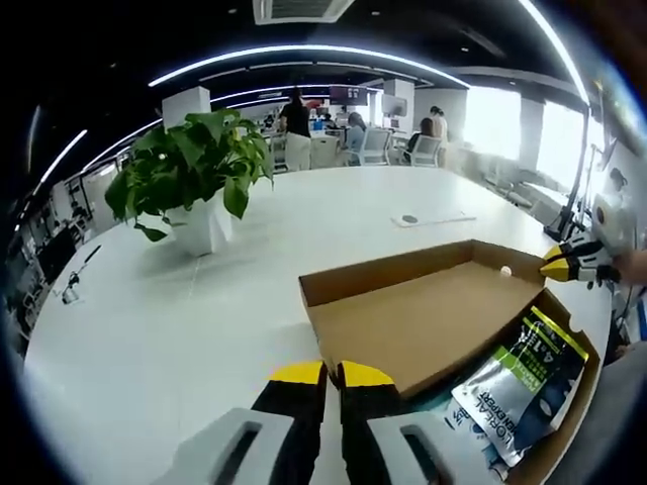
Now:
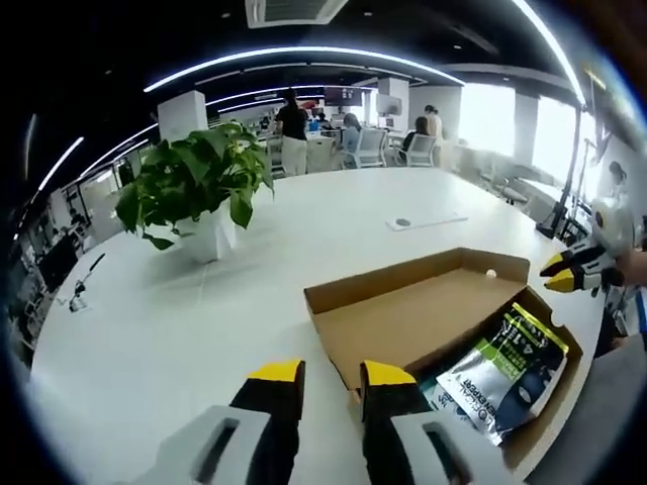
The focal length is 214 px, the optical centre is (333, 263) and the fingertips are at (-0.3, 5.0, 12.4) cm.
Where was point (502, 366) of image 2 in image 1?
[523, 376]
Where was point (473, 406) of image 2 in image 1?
[491, 423]
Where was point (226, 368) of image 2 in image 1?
[220, 365]
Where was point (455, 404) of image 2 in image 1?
[471, 421]
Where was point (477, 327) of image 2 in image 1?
[496, 334]
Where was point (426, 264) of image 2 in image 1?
[434, 255]
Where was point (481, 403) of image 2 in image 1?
[500, 418]
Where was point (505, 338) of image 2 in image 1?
[525, 346]
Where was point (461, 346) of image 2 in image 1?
[479, 355]
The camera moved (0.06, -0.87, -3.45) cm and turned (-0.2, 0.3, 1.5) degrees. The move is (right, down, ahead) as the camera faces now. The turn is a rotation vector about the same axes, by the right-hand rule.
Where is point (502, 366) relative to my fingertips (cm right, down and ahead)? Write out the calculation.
Same point in image 1: (523, 376)
Lens distortion: too large to triangulate
Estimated depth: about 16.4 cm
Right of the camera: about 19.3 cm
Down from the camera: about 11.7 cm
Offset = (right, down, depth) - fingertips = (19.3, 11.7, 16.4) - (-0.3, 5.0, 12.4) = (19.6, 6.7, 4.0) cm
Between the fingers? no
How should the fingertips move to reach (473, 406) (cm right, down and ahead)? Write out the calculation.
Same point in image 1: (491, 423)
Lens distortion: too large to triangulate
Estimated depth: about 14.9 cm
Right of the camera: about 14.7 cm
Down from the camera: about 15.0 cm
Offset = (right, down, depth) - fingertips = (14.7, 15.0, 14.9) - (-0.3, 5.0, 12.4) = (15.0, 10.0, 2.5) cm
Between the fingers? no
